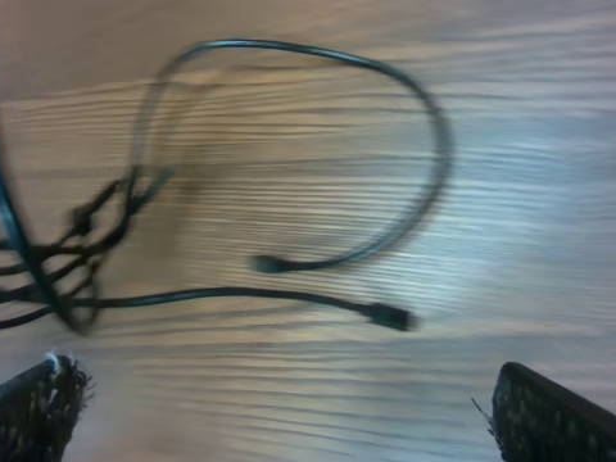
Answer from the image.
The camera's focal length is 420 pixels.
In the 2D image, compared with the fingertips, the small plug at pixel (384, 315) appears higher.
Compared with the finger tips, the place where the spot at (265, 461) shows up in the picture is lower.
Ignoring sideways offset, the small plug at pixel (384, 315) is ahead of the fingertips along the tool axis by 12.9 centimetres.
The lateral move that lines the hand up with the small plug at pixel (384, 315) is 5.2 centimetres to the right.
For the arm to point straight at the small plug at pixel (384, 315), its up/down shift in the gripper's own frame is 7.6 centimetres down.
